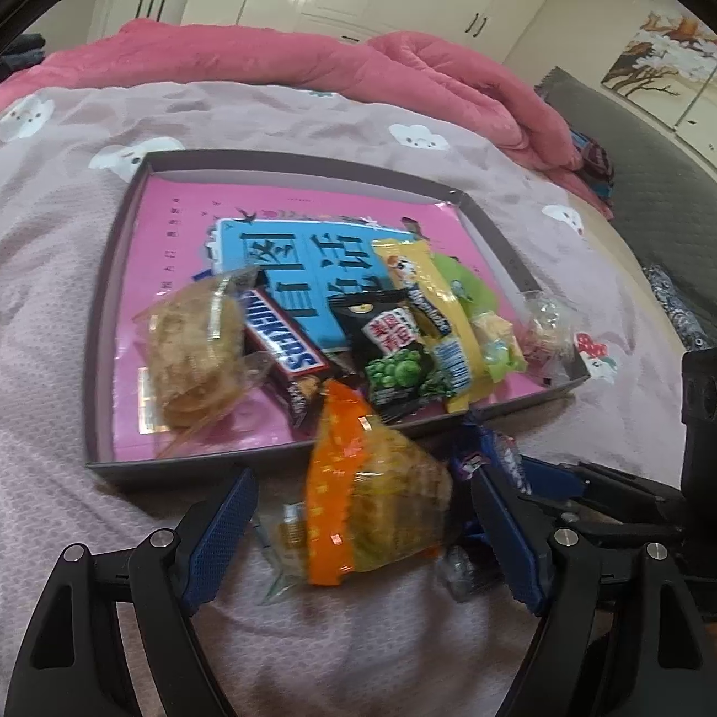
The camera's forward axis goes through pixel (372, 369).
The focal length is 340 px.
<question>Measured from the camera, what are the coordinates of the orange-wrapped snack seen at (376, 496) along x right, y down, z forward? Please use cm.</question>
<answer>(0.3, 3.7, 10.1)</answer>
<question>Write the position of the black green-pea packet relative to the camera as x, y, z, in cm, using the axes x right, y down, z forward.</question>
<answer>(1.5, 0.0, 15.6)</answer>
